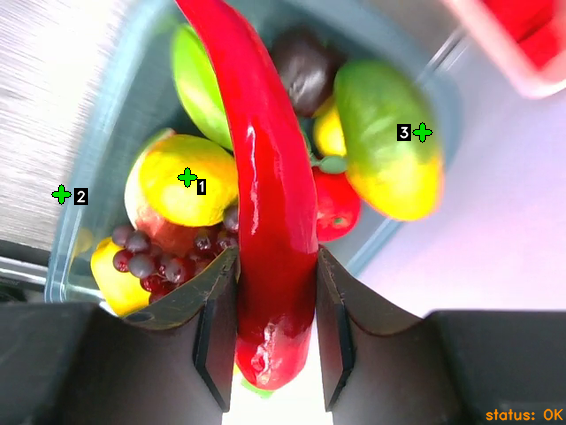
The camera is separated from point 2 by 31.6 cm.
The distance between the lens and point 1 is 22.9 cm.
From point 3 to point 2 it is 31.0 cm.
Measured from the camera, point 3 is 21.4 cm away.
